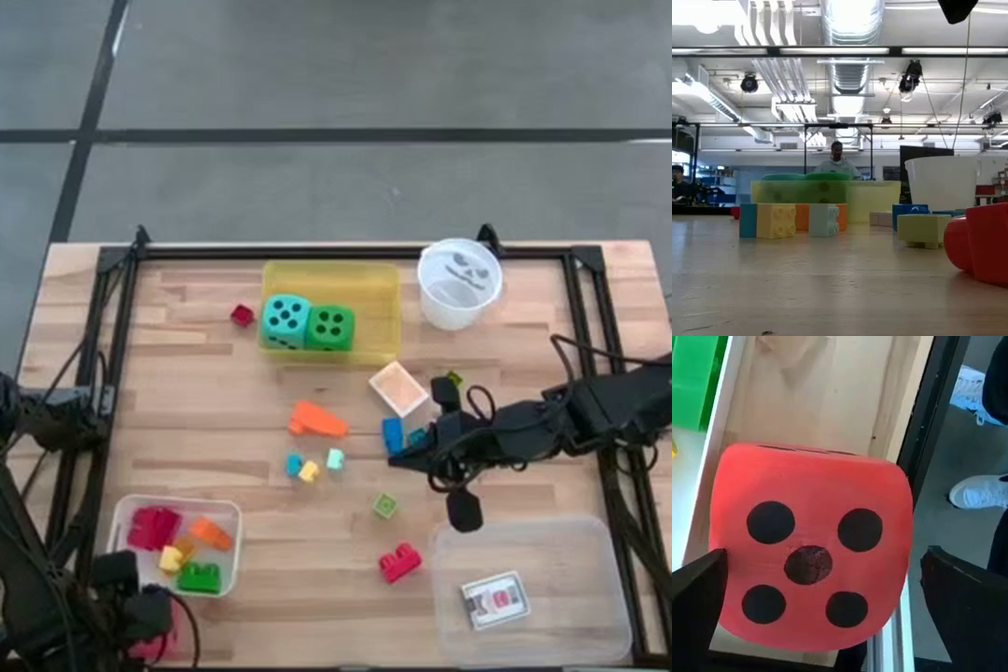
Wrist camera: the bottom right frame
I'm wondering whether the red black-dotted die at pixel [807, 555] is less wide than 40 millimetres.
No
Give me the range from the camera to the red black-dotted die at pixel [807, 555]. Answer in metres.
0.111 metres.
